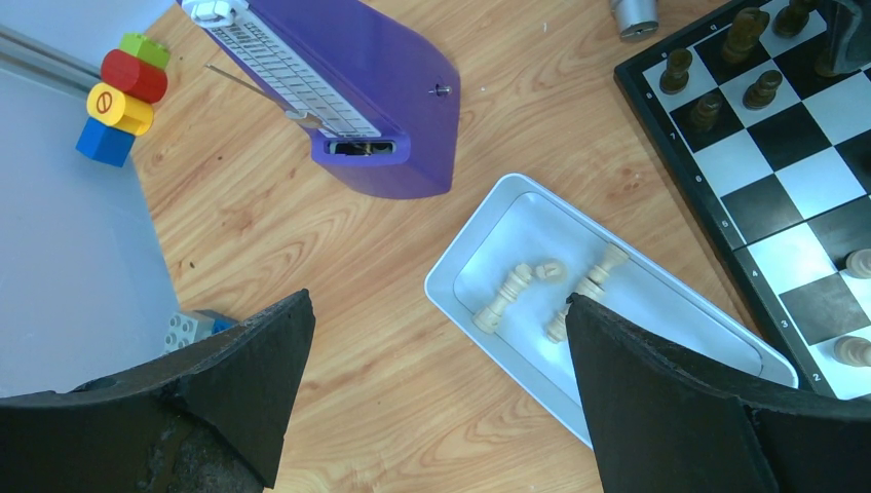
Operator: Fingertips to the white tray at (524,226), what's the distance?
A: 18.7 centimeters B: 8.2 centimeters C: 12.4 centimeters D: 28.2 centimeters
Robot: A: 18.7 centimeters
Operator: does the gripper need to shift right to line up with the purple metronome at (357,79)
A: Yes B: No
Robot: B: No
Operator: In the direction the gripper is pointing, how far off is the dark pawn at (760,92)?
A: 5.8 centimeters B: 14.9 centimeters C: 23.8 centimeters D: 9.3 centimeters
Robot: B: 14.9 centimeters
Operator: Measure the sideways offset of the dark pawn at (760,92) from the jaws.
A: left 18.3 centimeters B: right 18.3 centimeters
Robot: B: right 18.3 centimeters
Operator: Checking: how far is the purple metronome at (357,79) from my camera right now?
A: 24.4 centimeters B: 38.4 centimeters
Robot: A: 24.4 centimeters
